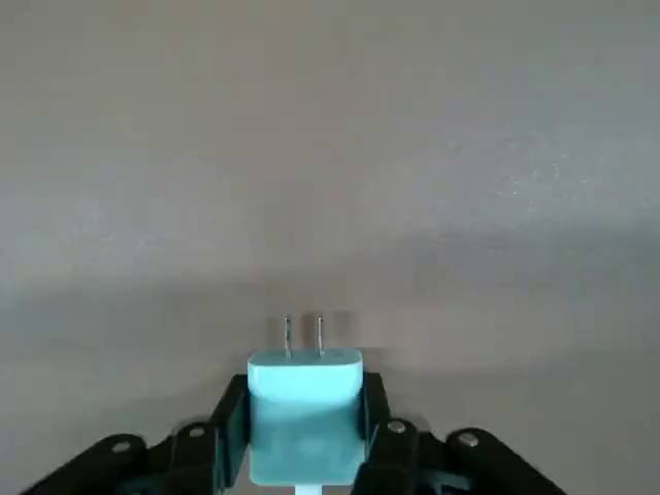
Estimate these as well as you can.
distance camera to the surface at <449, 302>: 0.165 m
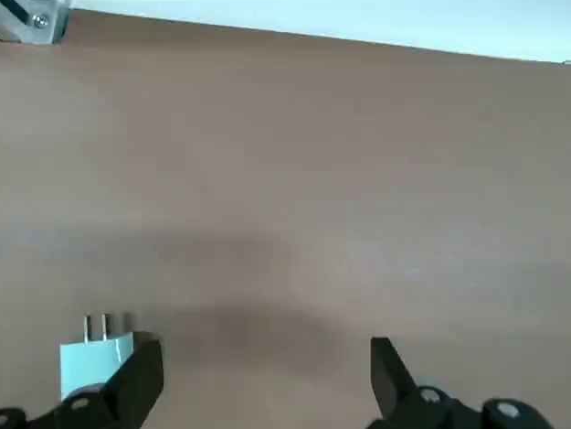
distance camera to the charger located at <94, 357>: 0.236 m
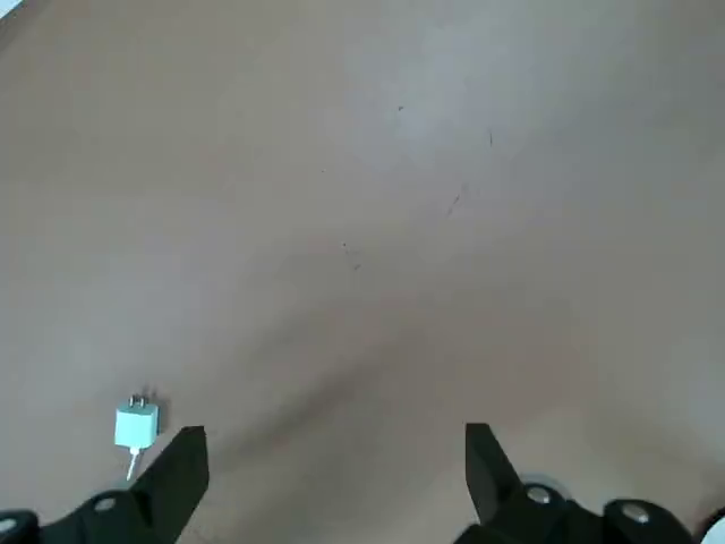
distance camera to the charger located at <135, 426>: 0.501 m
